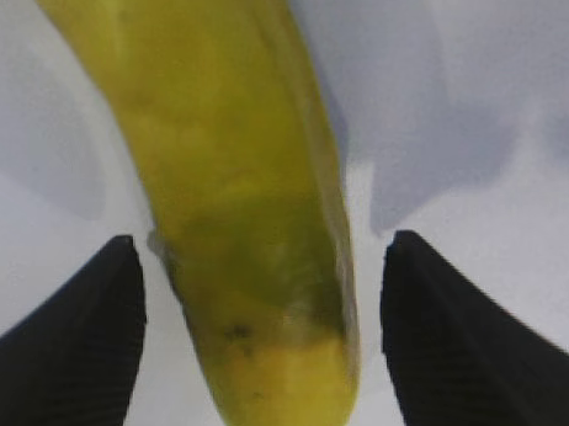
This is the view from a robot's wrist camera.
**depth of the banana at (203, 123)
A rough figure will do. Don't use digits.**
four inches

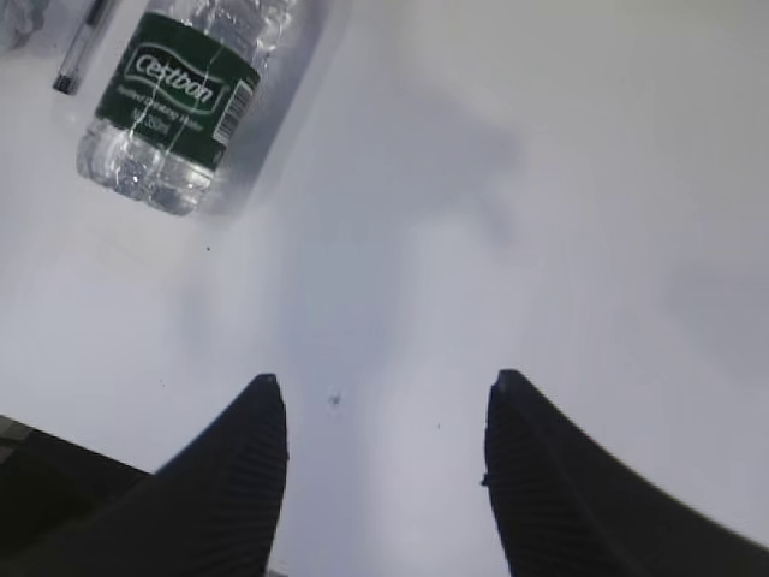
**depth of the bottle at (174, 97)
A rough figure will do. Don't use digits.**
ten inches

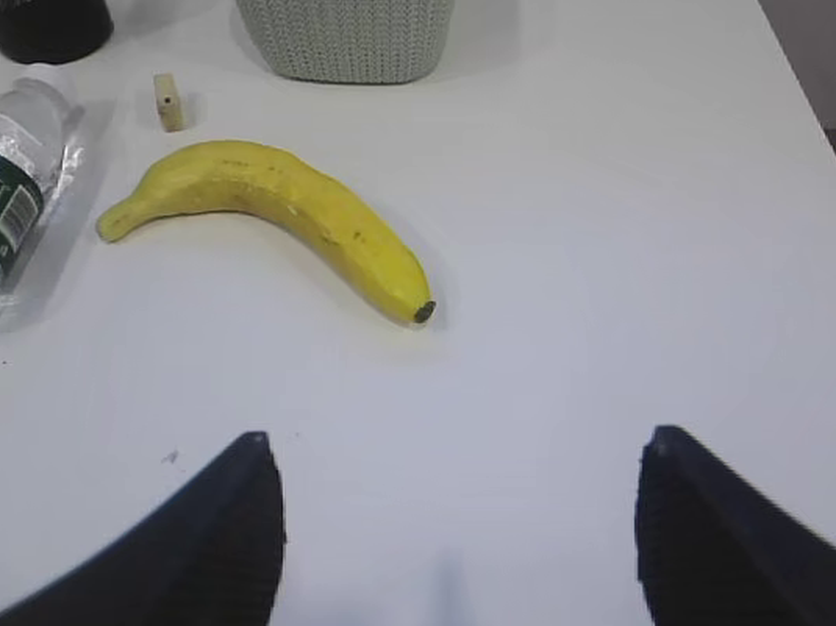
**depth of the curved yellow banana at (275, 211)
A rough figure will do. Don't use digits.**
seventeen inches

